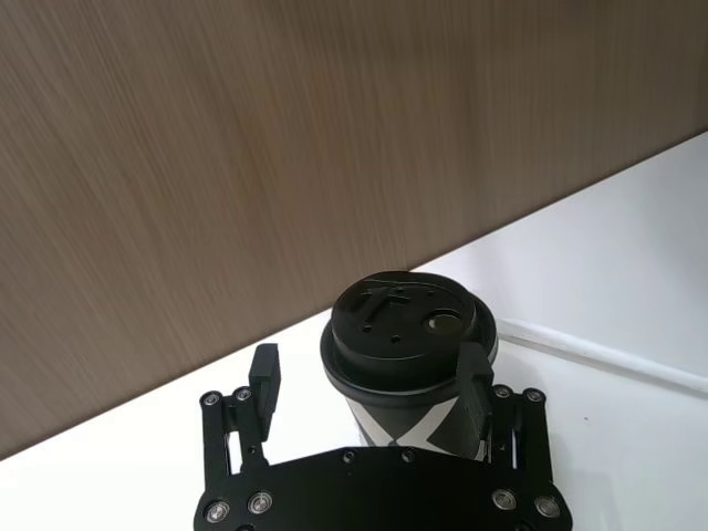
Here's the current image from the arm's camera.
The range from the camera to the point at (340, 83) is 31.6 centimetres.
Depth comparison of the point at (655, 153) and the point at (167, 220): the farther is the point at (655, 153).
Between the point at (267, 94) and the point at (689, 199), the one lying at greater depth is the point at (689, 199).
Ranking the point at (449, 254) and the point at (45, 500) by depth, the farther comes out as the point at (449, 254).
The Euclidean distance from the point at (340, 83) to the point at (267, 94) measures 5.5 centimetres.
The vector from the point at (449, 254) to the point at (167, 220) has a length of 27.1 centimetres.
